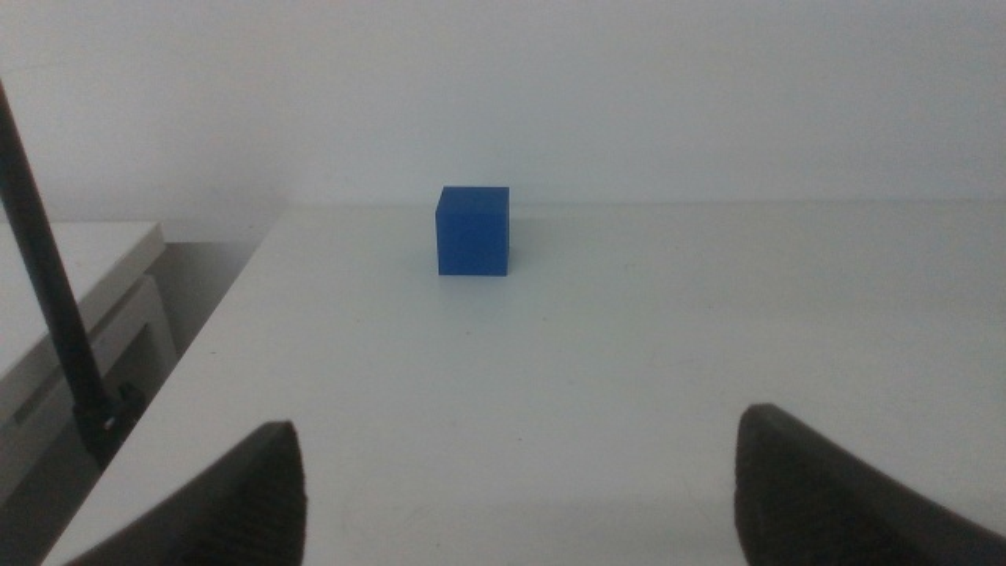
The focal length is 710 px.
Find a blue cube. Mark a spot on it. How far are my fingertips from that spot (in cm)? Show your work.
Where the fingertips would meet: at (532, 457), depth: about 11.9 cm
Blue cube: at (473, 209), depth: about 50.8 cm
Forward = object depth - fingertip depth = 50.8 - 11.9 = 38.9 cm
Right of the fingertips: about -3.0 cm
Down from the fingertips: about -8.3 cm
Distance = sqrt(forward^2 + right^2 + down^2) = sqrt(38.9^2 + (-3.0)^2 + (-8.3)^2) = 39.9 cm
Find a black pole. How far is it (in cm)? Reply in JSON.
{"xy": [106, 417], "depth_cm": 46.2}
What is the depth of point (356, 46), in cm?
58.7
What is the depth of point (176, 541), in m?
0.080
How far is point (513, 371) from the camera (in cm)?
42.9
